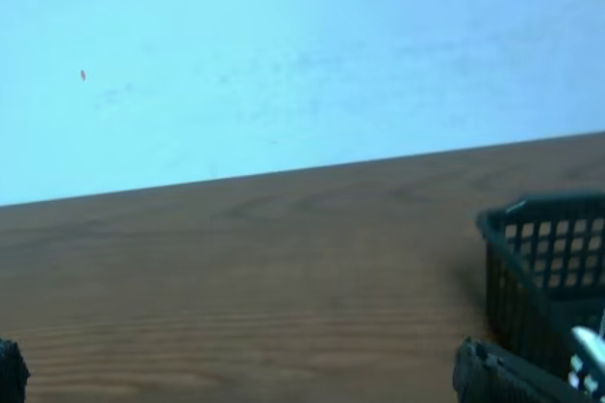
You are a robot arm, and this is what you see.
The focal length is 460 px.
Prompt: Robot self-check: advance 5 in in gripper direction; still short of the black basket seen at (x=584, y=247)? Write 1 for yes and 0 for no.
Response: 1

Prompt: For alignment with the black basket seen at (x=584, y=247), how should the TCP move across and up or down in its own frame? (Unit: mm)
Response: right by 255, down by 104

